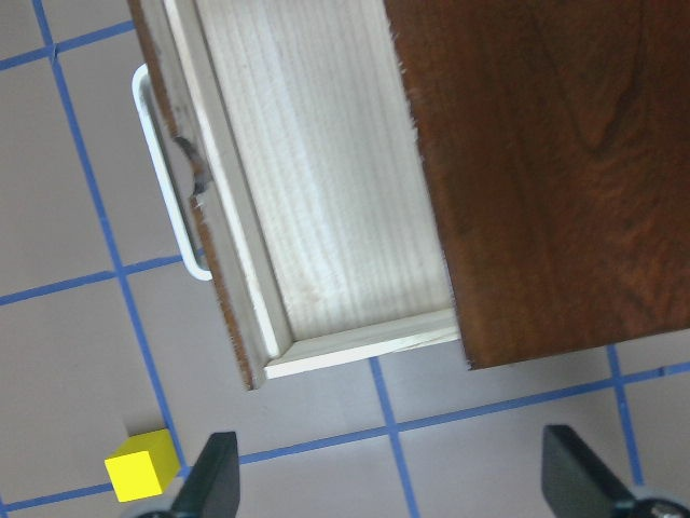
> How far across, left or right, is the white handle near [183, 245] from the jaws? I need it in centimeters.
left 14.0 cm
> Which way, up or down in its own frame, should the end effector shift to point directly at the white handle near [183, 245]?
up
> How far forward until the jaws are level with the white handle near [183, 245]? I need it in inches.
~9.0 in
